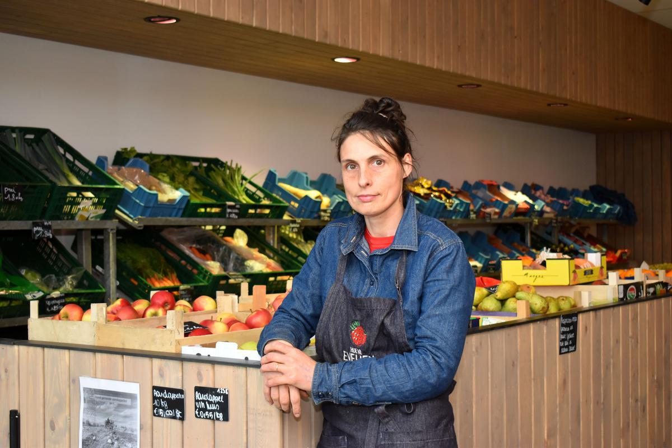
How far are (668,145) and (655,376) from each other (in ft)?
17.3

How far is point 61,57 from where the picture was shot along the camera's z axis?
453 cm

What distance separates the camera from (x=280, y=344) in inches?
81.9

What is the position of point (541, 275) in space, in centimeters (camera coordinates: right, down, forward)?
(106, 26, 427)

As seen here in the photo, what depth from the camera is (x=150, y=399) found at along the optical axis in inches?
102

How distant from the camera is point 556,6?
6484 millimetres

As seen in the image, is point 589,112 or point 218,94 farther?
point 589,112

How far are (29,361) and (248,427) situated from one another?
100 cm

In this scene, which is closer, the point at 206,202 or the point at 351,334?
the point at 351,334

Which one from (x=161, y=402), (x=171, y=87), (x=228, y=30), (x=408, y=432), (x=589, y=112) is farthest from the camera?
(x=589, y=112)

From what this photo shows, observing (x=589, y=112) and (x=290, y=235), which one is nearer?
(x=290, y=235)

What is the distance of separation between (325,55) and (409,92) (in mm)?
1628

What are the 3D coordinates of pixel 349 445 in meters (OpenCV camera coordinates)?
(0.03, 0.58, 2.15)

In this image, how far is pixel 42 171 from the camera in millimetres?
4176

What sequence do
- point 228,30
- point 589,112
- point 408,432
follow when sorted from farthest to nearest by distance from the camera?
point 589,112 → point 228,30 → point 408,432

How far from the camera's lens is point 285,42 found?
4.45 metres

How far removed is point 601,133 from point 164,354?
7.99 meters

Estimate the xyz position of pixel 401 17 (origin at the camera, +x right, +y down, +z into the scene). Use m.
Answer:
(0.39, -1.23, 4.90)

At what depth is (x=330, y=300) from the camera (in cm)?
217

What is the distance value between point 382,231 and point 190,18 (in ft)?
6.85

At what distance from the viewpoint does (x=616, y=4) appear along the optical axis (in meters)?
7.30

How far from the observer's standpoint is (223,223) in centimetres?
471

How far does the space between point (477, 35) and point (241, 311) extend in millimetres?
2954
